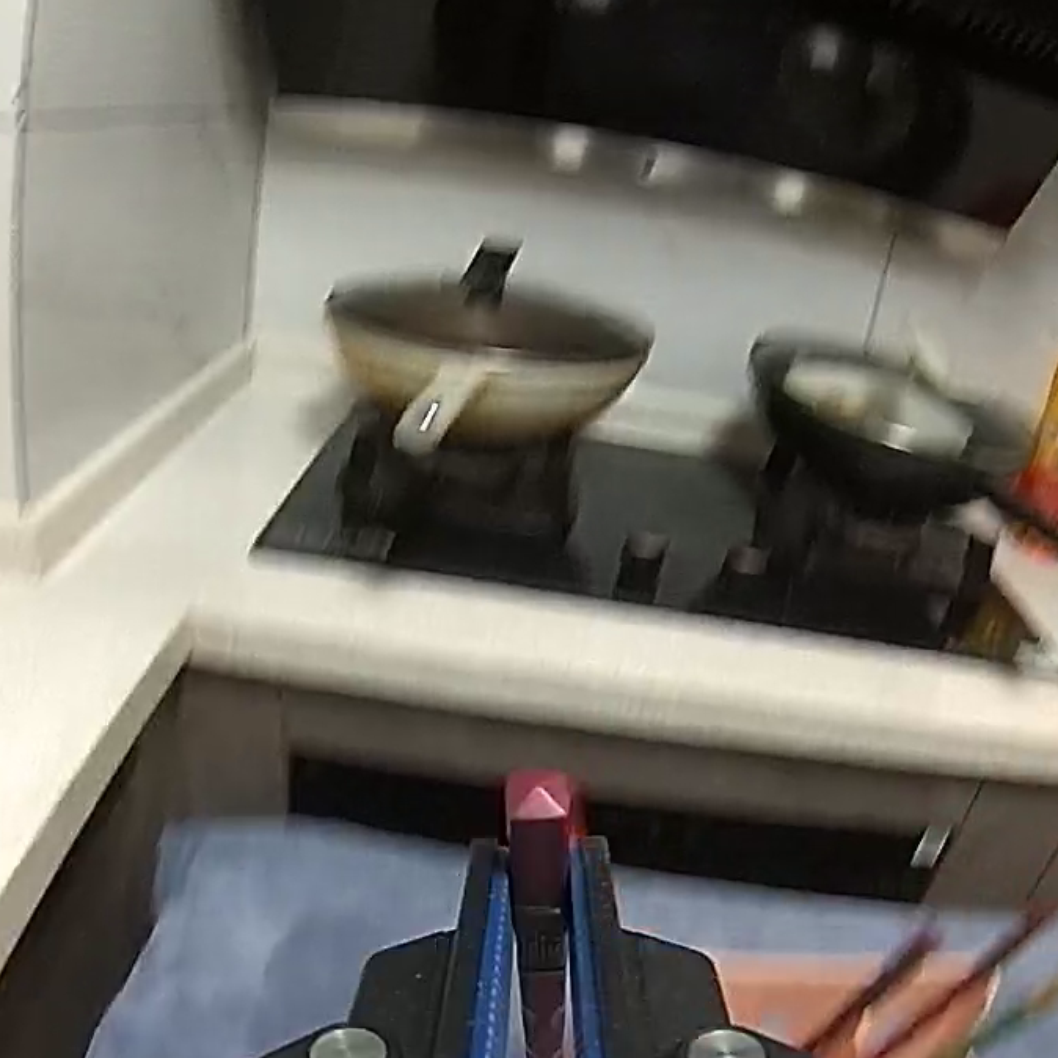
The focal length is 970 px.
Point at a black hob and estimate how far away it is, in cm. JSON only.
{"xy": [592, 520], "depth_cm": 95.1}
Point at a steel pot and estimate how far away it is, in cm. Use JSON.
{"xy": [487, 363], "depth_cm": 80.2}
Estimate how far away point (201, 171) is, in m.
0.89
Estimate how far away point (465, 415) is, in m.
0.83
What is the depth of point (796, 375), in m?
1.00
